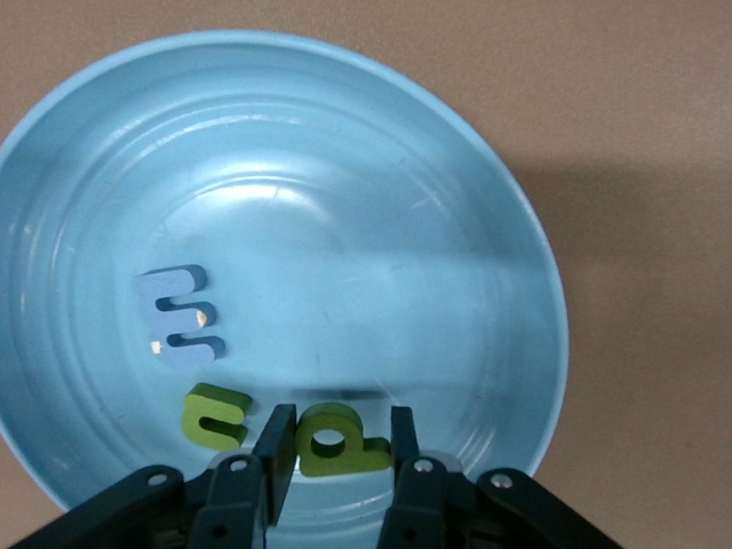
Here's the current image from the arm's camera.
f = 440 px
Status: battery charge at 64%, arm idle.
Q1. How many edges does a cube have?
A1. Twelve edges

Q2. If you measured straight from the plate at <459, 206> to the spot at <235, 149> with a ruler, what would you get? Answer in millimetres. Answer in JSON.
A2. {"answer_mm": 76}

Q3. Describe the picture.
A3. A black gripper reaches over a round blue plate on a brown surface, with one blue and two green letter-shaped pieces in view.

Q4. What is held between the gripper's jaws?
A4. It is a green letter-shaped piece with a round hole in it.

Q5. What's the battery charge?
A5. The battery charge is 64%.

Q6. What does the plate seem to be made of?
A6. It seems to be made of plastic.

